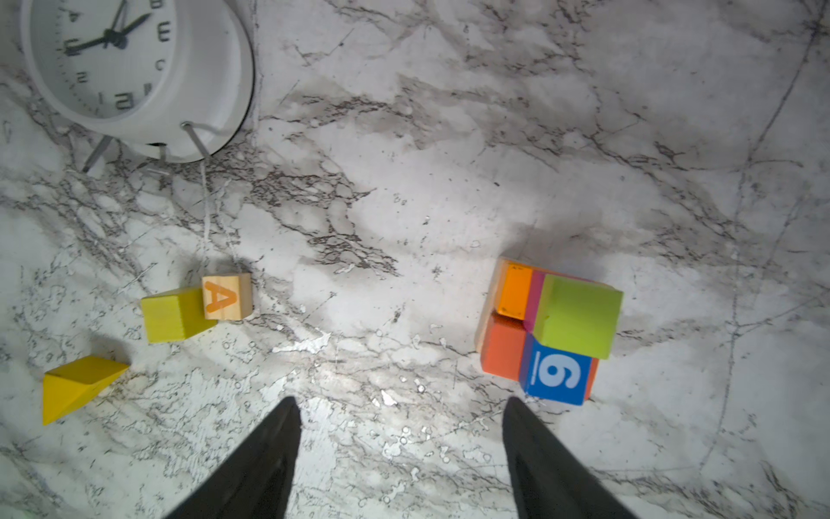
(1) relative position of the green block located at (577, 314) wrt fingertips in gripper coords
I need it in centimeters. Format: JSON Count right and down and forward as positive.
Solution: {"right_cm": 8.0, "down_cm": -0.4, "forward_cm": 4.2}
(2) how much distance between gripper fingers and the orange slab located at (505, 334)
I need it in centimeters. Format: JSON
Solution: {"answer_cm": 9.3}
(3) How far away along the pointing direction is the yellow cube located at (174, 312) from the gripper fingertips? I need it in centimeters. Format: JSON
Solution: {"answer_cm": 9.7}
(4) In this image, is the tan block located at (226, 290) less than 30 centimetres from the tips of the fingers? Format: JSON
Solution: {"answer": true}
